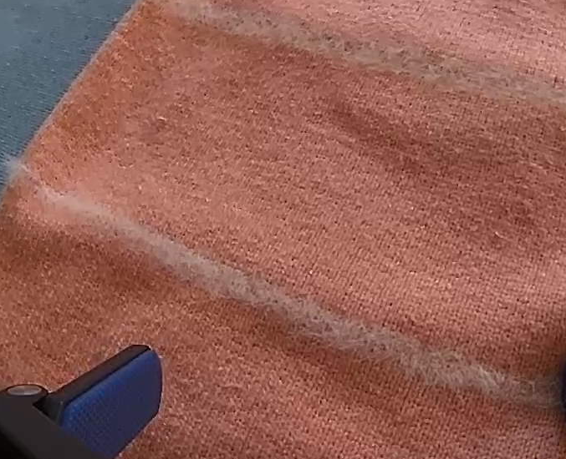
(1) If I'm looking through this camera, how far away is the point at column 494, row 322?
1) 0.069 m
2) 0.148 m
Solution: 2)
(2) If I'm looking through this camera, how far away is the point at column 221, row 318?
1) 0.169 m
2) 0.082 m
3) 0.349 m
Solution: 1)
(3) If I'm looking through this camera, how far away is the point at column 452, row 332?
1) 0.606 m
2) 1.215 m
3) 0.302 m
4) 0.150 m
Solution: 4)
(4) If I'm looking through this camera, how far away is the point at column 451, row 383?
1) 0.039 m
2) 0.145 m
3) 0.060 m
4) 0.093 m
Solution: 2)
(5) If I'm looking through this camera, how far away is the point at column 7, row 412?
1) 0.086 m
2) 0.018 m
3) 0.052 m
4) 0.031 m
Solution: 1)
(6) If I'm looking through this camera, how far away is the point at column 286, row 142?
1) 0.192 m
2) 0.088 m
3) 0.040 m
Solution: 1)
